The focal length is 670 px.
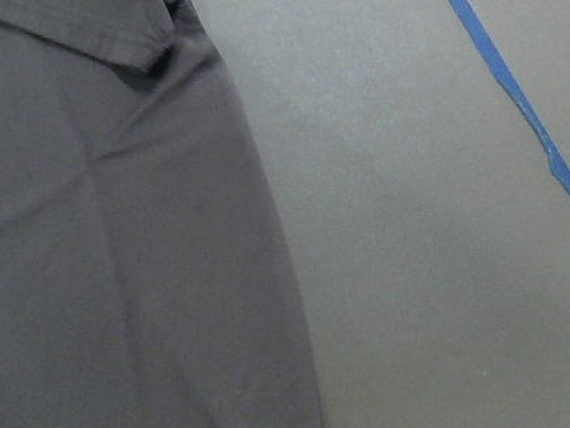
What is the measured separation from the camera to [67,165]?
0.380 meters

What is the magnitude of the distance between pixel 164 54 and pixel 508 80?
0.652ft

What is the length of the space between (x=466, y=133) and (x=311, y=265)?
0.379ft

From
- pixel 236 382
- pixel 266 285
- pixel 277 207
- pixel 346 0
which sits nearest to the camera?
pixel 236 382

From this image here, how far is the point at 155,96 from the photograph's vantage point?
0.390m

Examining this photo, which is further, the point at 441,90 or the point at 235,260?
the point at 441,90

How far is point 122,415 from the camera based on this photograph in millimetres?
331

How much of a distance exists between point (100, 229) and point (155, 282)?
4.4 centimetres

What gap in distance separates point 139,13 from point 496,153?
221 mm

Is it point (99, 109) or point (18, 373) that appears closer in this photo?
point (18, 373)

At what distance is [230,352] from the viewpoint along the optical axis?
340 millimetres

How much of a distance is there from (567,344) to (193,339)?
0.621 ft

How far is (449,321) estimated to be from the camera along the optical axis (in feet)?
1.130

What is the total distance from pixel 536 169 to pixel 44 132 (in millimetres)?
277

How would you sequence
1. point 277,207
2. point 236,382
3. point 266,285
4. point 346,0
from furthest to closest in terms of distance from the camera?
point 346,0, point 277,207, point 266,285, point 236,382

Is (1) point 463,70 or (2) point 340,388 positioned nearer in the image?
(2) point 340,388

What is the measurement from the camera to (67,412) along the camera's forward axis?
33.5 centimetres

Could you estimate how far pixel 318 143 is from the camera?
15.46 inches

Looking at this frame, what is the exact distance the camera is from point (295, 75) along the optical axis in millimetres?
412

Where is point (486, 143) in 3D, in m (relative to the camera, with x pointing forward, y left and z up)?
(0.377, -0.113, 0.039)

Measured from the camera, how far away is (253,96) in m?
0.410

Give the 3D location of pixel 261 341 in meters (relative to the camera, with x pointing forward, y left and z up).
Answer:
(0.343, 0.012, -0.066)

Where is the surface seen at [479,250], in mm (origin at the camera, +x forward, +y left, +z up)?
(356, -104, -20)
